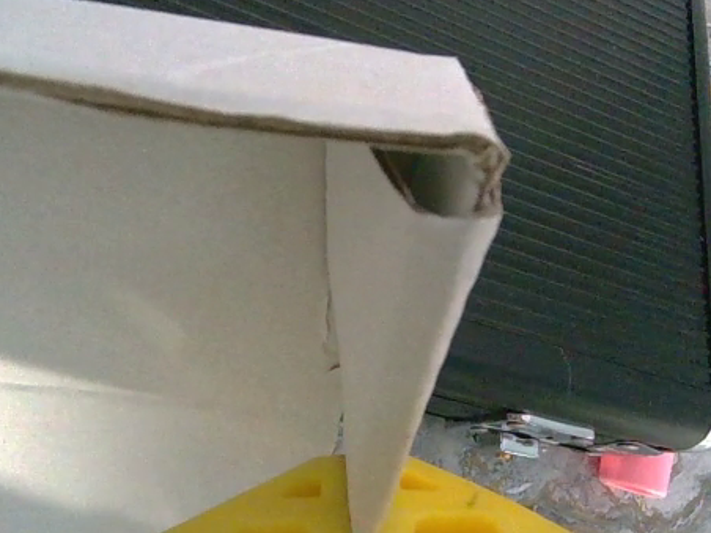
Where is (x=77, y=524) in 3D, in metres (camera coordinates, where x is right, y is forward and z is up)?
(-0.067, 0.149, -0.063)

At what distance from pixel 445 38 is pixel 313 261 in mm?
85

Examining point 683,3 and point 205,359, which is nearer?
point 205,359

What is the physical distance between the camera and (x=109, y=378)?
0.13 metres

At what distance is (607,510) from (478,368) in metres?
0.11

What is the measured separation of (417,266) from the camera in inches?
2.04

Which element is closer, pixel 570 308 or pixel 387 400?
pixel 387 400

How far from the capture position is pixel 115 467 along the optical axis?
5.68 inches

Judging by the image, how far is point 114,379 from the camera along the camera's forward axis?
134 millimetres

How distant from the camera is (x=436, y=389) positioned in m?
0.15

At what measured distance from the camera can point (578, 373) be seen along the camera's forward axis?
0.500ft

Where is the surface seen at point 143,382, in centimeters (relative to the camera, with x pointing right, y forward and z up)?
(-4.7, 13.5, -2.6)

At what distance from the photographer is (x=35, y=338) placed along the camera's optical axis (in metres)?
0.13

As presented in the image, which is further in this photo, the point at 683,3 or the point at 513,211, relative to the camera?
the point at 683,3

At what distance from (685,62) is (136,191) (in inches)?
7.33

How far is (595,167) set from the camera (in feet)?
0.58

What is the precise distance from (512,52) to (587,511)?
0.16 meters

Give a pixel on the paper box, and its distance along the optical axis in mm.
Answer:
[82,272], 122 mm
